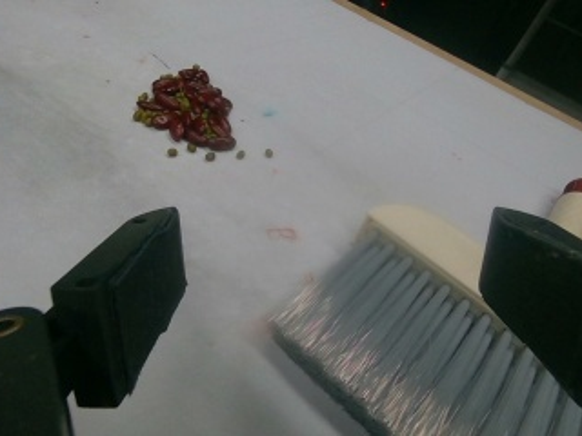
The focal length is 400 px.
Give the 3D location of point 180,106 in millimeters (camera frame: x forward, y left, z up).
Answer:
(234, 65, 66)

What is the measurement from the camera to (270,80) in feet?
0.967

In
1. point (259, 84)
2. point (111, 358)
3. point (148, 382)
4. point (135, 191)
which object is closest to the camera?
point (111, 358)

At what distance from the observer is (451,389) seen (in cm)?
13.5

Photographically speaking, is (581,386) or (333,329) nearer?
(581,386)

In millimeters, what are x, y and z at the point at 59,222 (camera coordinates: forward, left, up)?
(164, 95, -2)

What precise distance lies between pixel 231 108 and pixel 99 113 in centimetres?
7.7

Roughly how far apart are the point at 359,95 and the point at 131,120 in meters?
0.176

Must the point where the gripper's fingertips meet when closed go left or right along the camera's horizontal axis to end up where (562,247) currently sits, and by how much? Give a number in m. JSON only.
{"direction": "right", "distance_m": 0.039}

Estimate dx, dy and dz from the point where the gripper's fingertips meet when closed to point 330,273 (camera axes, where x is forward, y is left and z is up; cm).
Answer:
(5.3, -0.5, -1.7)

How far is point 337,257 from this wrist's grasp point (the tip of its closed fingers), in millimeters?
77

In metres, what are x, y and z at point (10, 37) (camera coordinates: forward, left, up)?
(0.250, 0.176, 0.113)

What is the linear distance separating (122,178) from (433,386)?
16.0 cm

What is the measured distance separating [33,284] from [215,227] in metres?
0.072

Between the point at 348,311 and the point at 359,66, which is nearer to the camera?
the point at 348,311

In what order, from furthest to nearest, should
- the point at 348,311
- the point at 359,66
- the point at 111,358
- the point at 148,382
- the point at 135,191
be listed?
the point at 359,66 → the point at 135,191 → the point at 348,311 → the point at 148,382 → the point at 111,358

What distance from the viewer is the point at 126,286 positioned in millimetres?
70

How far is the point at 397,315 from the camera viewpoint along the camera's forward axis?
0.154 metres

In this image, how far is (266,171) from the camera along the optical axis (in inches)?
8.62

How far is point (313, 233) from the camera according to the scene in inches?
7.66

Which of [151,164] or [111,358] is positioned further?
[151,164]

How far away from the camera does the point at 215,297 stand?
0.515 ft

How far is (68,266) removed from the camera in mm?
151

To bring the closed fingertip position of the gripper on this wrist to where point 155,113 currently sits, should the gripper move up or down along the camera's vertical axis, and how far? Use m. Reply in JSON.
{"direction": "up", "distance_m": 0.066}

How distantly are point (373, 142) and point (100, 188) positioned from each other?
172mm

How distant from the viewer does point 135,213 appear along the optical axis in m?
0.177

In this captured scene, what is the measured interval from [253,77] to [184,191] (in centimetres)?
13.6
